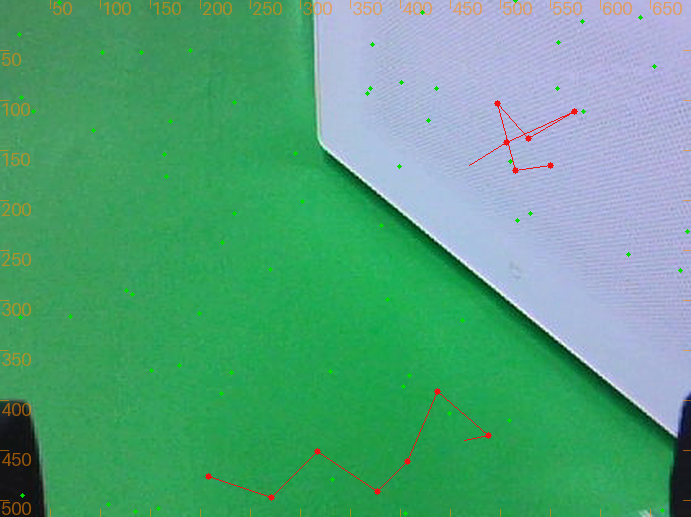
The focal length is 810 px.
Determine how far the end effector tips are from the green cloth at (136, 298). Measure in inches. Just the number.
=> 14.8
